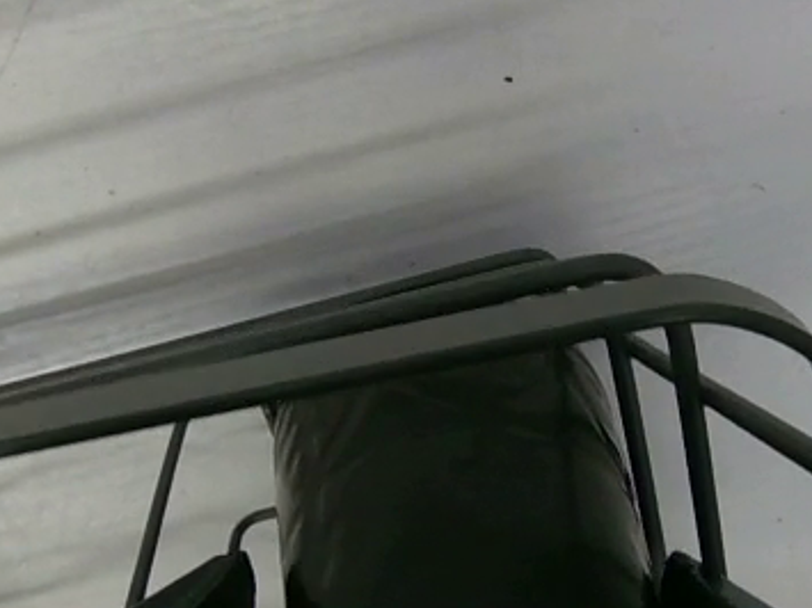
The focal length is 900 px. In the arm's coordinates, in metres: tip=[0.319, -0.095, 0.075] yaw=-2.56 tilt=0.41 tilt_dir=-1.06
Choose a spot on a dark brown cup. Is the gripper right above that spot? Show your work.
Dark brown cup: at (474, 556)
Spot straight below the gripper: (448, 540)
Gap right in the image: about 0.003 m
Gap up in the image: about 0.021 m
Image right, in the arm's axes = (cos(yaw), sin(yaw)) = (cos(-2.56), sin(-2.56)) = (-0.836, -0.549)
Image up, in the arm's axes = (-sin(yaw), cos(yaw)) = (0.549, -0.836)
Move = gap right * image right + gap up * image up = 0.003 * (-0.836, -0.549) + 0.021 * (0.549, -0.836) = (0.009, -0.019) m
New position = tip + move = (0.319, -0.095) + (0.009, -0.019) = (0.328, -0.114) m
Length of the move = sqrt(0.009^2 + (-0.019)^2) = 0.021 m
Lined up (within 0.02 m)? 0.021 >= 0.02, so no
